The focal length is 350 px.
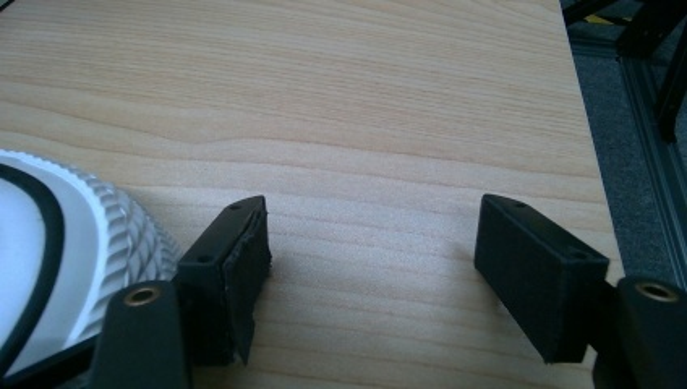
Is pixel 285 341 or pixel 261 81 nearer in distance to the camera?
pixel 285 341

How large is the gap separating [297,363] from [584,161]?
123 millimetres

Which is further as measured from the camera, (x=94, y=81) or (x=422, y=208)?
(x=94, y=81)

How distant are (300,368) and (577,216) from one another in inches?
4.06

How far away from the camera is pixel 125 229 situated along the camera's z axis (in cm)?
8.3

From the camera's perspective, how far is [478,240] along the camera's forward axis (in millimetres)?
104

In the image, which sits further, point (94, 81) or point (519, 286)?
point (94, 81)

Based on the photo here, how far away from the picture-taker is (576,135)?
0.137 m

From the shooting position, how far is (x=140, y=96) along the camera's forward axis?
0.147 metres

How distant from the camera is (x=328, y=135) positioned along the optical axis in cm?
13.7

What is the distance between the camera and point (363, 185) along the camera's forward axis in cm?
12.6

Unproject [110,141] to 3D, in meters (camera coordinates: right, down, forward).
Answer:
(-0.090, -0.021, 0.136)

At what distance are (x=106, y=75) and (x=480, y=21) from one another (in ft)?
0.575

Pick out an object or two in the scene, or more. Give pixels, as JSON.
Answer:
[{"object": "ribbed white toe cap", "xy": [96, 235]}]

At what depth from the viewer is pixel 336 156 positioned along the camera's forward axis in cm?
13.2

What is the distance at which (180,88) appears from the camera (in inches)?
5.89

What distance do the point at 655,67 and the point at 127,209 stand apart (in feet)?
5.116

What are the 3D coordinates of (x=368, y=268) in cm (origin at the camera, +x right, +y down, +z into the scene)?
(0.8, 2.3, 11.1)
